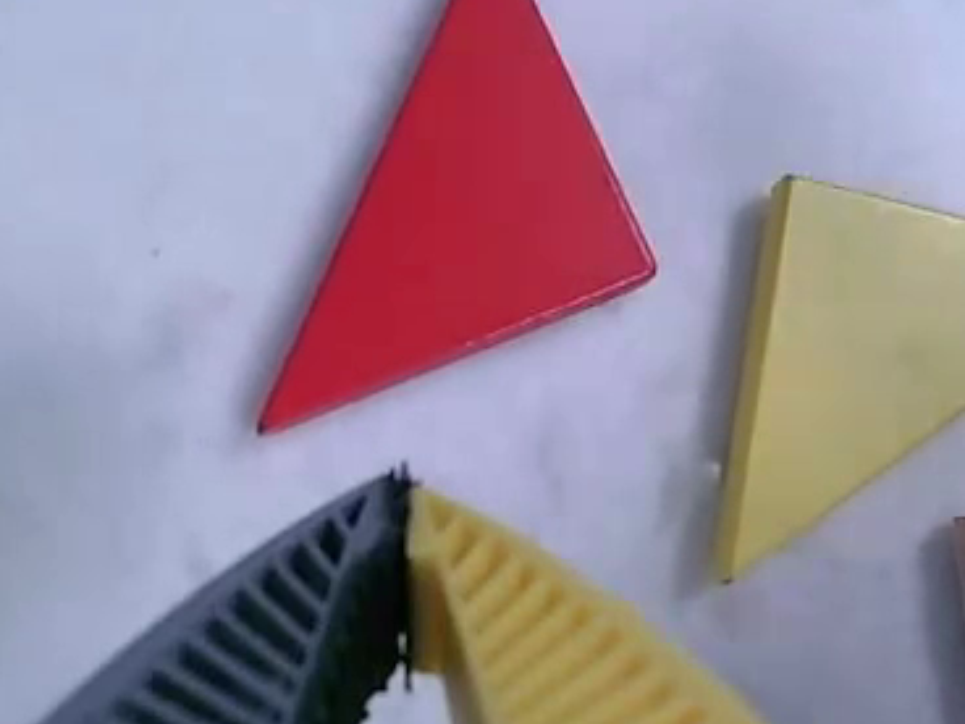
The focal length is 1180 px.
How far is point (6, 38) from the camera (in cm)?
18.8
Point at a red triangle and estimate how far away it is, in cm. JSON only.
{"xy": [465, 200], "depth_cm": 18.4}
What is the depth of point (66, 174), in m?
0.184
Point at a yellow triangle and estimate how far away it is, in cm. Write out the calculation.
Location: (869, 344)
Endpoints: (771, 199), (941, 429)
Apparent span = √((941 - 771)² + (429 - 199)²) = 286 px
Physical span ≈ 4.5 cm
Distance = focal length · physical span / apparent span = 1180 · 4.5 / 286 = 18.6 cm
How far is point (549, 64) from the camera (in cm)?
19.1
